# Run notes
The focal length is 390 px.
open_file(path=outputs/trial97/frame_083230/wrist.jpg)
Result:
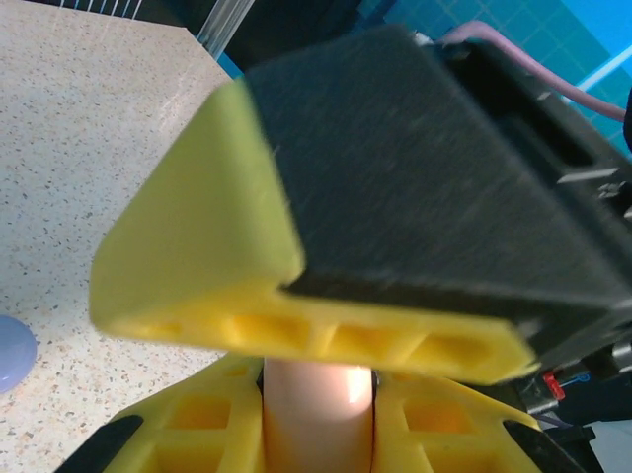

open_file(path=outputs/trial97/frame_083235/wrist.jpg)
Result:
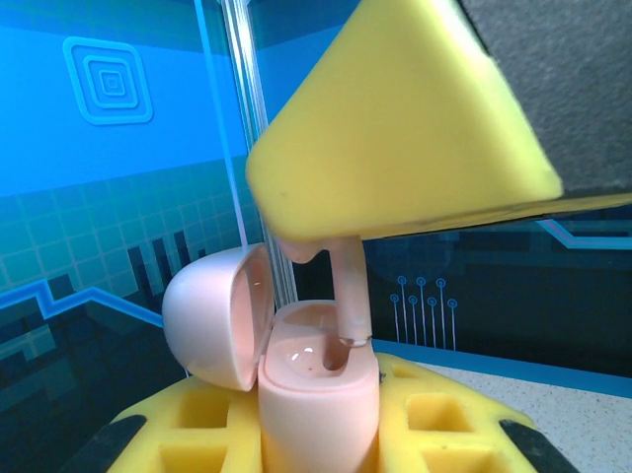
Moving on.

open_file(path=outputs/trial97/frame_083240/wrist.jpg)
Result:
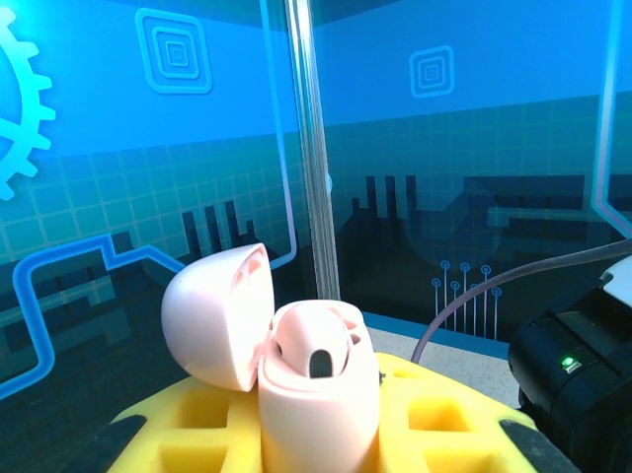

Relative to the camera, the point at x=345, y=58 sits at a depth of 0.731 metres.
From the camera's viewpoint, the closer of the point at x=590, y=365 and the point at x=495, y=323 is the point at x=590, y=365.
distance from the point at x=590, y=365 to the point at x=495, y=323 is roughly 0.579 metres
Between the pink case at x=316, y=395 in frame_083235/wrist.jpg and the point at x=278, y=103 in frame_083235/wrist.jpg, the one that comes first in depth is the pink case at x=316, y=395 in frame_083235/wrist.jpg.
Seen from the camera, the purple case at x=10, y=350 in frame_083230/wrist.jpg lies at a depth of 0.222 metres.
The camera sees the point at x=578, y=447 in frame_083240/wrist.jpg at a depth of 0.153 metres.
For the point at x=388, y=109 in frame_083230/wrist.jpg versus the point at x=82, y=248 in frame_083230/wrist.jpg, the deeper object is the point at x=82, y=248 in frame_083230/wrist.jpg.
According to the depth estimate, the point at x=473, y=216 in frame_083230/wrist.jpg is 0.042 metres from the camera.
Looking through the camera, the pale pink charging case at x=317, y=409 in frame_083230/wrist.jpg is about 0.063 metres away.
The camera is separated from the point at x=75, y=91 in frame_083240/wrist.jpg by 0.479 metres.
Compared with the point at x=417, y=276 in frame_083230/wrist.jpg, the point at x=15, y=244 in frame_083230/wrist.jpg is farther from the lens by 0.240 metres.
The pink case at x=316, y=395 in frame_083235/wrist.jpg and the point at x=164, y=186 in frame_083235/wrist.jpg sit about 0.632 metres from each other.
